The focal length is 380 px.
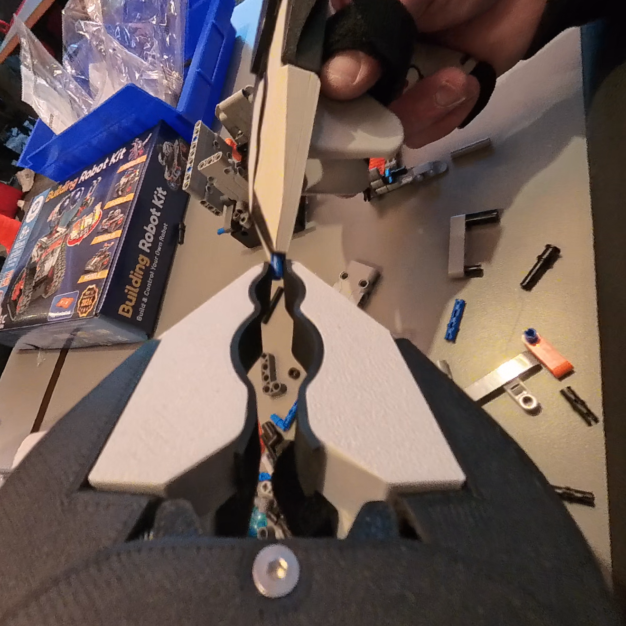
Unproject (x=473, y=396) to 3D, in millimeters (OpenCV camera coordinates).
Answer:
(77, 40, 195)

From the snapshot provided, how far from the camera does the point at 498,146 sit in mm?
243

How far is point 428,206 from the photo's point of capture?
0.254 m

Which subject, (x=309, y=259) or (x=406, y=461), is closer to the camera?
(x=406, y=461)

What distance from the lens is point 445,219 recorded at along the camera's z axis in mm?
245

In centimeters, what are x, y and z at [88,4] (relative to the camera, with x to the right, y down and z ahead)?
(-26.3, -36.1, 41.8)

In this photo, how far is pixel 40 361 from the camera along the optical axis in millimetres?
470

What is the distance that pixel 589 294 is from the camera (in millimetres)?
193

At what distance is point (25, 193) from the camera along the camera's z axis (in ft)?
11.221

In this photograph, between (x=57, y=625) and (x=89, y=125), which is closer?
(x=57, y=625)

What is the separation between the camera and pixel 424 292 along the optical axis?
0.772ft

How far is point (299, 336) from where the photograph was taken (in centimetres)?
10.5

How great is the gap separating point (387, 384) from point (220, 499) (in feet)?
0.135

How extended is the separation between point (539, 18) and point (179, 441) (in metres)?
0.231

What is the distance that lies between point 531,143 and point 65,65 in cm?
54.3

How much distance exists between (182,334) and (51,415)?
42.7cm
